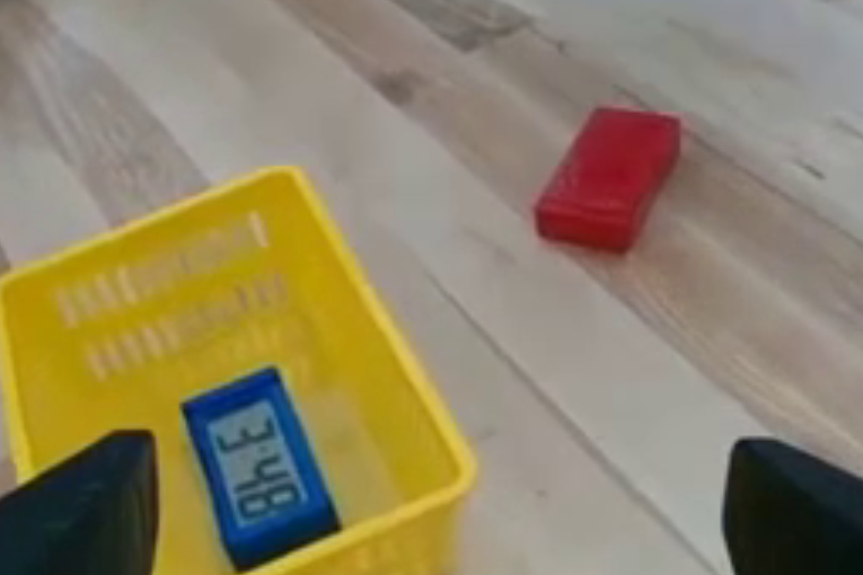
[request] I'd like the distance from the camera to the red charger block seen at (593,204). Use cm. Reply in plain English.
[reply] The distance from the camera to the red charger block seen at (593,204) is 39.5 cm.
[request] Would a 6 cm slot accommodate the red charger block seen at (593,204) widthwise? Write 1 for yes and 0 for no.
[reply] 1
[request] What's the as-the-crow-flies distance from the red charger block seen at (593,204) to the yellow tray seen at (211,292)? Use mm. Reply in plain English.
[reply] The direct distance between the red charger block seen at (593,204) and the yellow tray seen at (211,292) works out to 140 mm.
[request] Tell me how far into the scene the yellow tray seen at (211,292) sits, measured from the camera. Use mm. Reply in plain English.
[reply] In this image, the depth of the yellow tray seen at (211,292) is roughly 389 mm.
